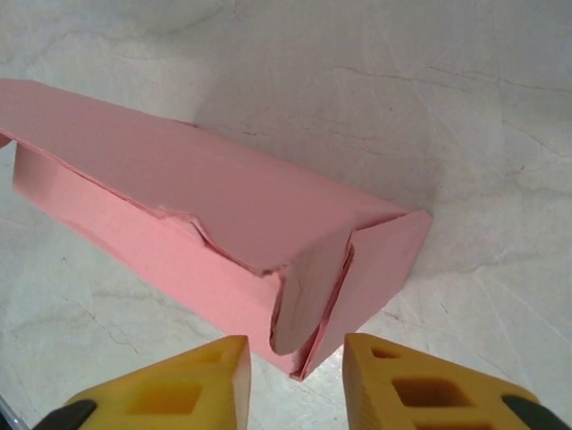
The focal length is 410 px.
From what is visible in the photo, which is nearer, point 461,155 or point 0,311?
point 461,155

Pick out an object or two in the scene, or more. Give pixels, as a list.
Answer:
- paper box (202, 215)

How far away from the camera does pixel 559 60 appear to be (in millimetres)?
157

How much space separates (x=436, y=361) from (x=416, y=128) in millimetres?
134

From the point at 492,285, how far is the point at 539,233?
0.096ft

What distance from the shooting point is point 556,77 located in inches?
6.24

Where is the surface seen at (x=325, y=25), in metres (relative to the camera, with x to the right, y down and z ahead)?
(0.020, -0.097, 0.204)

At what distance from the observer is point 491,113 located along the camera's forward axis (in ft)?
0.56

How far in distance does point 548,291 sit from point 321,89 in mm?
139

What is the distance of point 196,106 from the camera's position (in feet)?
0.82

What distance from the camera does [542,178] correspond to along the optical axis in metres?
0.16

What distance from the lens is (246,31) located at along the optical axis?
227 millimetres

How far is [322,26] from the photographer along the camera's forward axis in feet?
0.67

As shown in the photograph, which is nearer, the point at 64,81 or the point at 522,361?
the point at 522,361

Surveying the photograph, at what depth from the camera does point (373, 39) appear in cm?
19.3

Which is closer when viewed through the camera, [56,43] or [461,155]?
[461,155]

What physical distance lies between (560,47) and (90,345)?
0.35 meters

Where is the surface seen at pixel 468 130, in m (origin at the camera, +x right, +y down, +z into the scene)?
(0.080, -0.037, 0.176)
